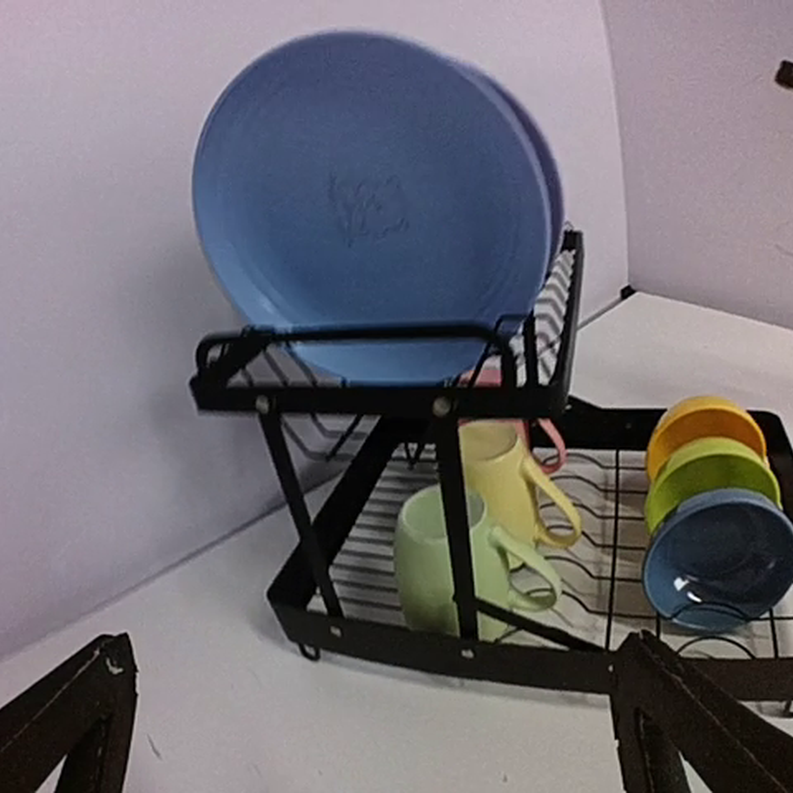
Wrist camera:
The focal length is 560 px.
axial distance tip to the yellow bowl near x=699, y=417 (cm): 30.2
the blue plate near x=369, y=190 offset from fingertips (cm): left: 0.3, then up: 5.9, then forward: 24.7
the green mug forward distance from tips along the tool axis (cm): 20.2
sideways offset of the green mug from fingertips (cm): right: 3.4
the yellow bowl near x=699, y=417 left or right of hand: right
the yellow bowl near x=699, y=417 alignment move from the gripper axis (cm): right: 26.9, then down: 11.1
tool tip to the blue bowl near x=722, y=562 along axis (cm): 20.1
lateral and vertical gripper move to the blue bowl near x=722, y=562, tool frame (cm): right: 26.1, then down: 18.1
